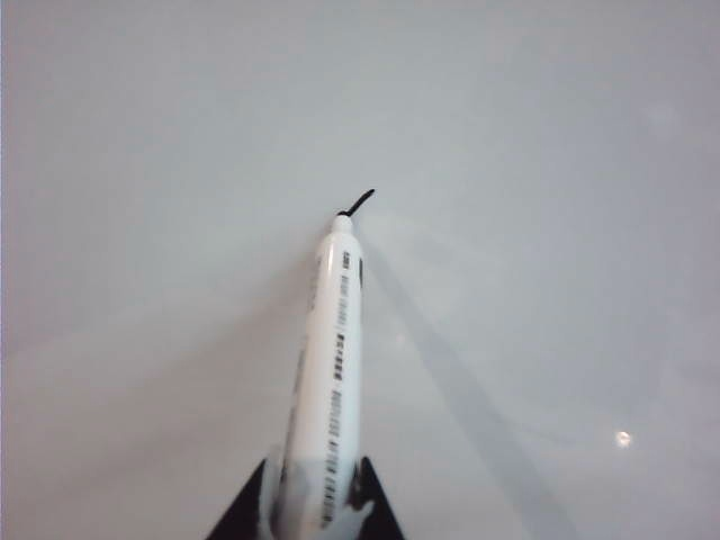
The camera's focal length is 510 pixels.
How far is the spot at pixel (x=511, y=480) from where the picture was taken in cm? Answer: 17.9 cm.
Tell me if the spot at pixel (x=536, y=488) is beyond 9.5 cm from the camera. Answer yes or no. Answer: Yes.
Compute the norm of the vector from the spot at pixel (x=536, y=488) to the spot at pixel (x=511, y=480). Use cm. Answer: 0.8 cm.
